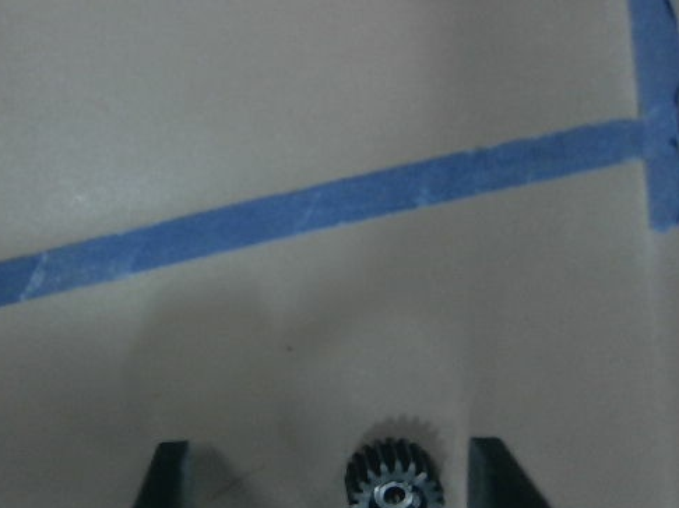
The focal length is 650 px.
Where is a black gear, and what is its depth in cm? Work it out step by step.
Pixel: (396, 498)
Edges: (349, 506), (437, 476)
Size in pixels = √((437 - 349)² + (506 - 476)²) = 93 px
Real size ≈ 2.2 cm
Distance from the camera = focal length · real size / size in pixels = 650 · 2.2 / 93 = 15.4 cm
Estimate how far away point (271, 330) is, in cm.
14.9
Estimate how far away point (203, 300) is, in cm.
14.7
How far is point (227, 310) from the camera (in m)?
0.15
